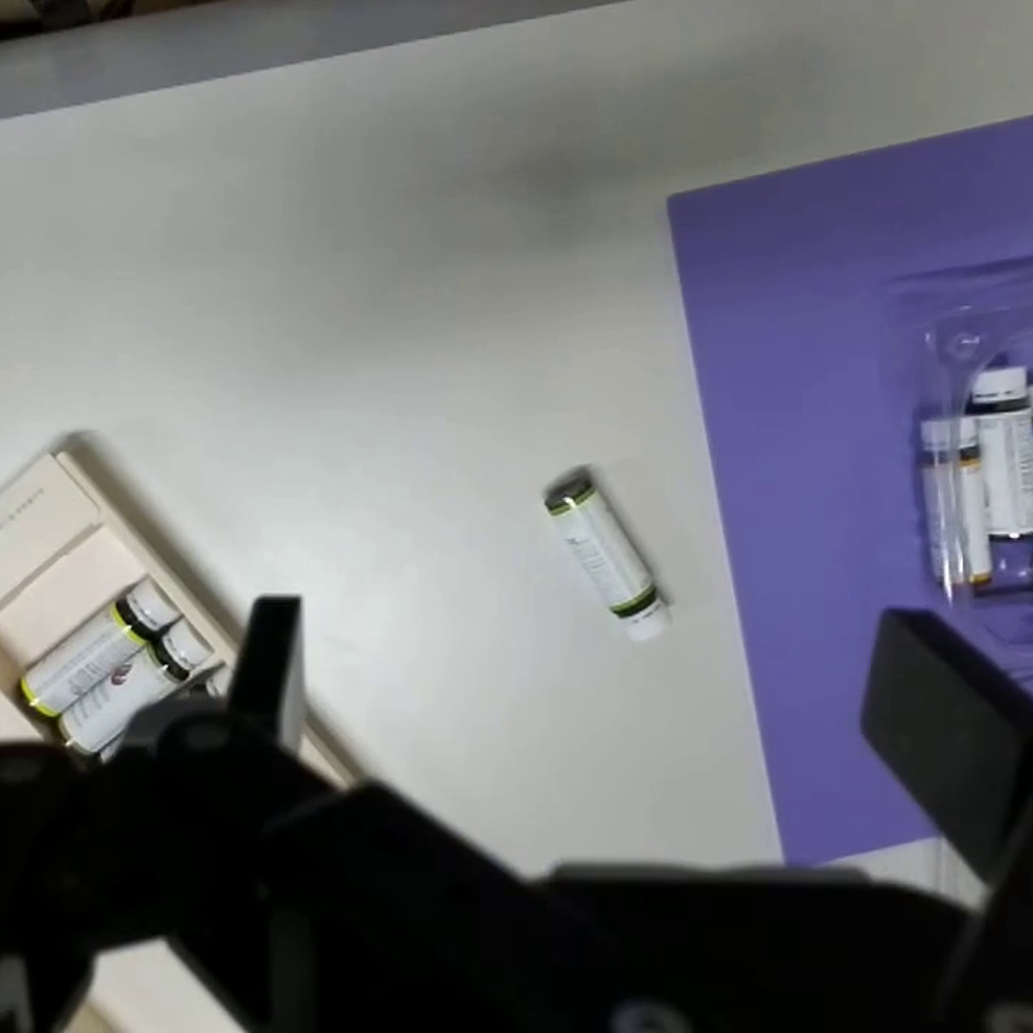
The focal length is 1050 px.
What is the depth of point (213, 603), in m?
0.493
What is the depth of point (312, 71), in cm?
46.2
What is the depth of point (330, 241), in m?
0.472
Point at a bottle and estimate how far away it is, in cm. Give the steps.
Pixel: (604, 554)
Edge pixels: (560, 478), (656, 633)
Size in the image = √((656 - 560)² + (633 - 478)²) = 182 px
True size ≈ 8.8 cm
Distance from the camera = focal length × true size / size in the image = 1050 × 8.8 / 182 = 50.8 cm
